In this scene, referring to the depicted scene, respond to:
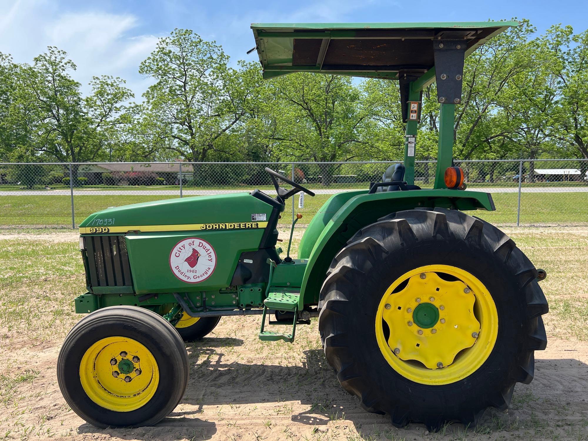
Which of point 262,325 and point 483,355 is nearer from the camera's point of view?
point 483,355

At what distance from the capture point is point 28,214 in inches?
493

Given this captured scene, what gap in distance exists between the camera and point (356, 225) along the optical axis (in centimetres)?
286

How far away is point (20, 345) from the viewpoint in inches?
146

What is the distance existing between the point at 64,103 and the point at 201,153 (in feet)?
35.5

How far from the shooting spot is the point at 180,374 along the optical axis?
2.36m

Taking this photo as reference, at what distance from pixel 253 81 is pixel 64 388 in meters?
27.7

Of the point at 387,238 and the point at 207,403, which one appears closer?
the point at 387,238

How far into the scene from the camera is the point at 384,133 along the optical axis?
81.7 ft

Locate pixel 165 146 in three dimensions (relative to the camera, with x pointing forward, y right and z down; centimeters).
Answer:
(2756, -857, -492)

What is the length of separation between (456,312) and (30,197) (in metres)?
13.8

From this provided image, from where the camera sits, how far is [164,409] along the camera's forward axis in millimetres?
2375

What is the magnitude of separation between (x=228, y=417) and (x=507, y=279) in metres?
1.82

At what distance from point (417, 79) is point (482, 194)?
4.14 feet

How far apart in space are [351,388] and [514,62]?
79.7 feet

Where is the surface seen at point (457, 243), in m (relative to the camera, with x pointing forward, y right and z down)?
(2.24, 0.89, 0.13)

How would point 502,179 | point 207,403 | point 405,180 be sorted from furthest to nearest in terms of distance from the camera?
point 502,179, point 405,180, point 207,403

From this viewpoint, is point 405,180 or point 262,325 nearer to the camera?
point 262,325

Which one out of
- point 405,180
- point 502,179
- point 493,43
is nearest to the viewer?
point 405,180

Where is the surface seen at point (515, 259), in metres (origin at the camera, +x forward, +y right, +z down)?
(2.25, 1.21, 0.21)

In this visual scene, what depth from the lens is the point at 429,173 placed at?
1067 centimetres

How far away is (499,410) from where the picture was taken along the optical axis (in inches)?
91.4

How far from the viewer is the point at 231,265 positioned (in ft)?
9.32
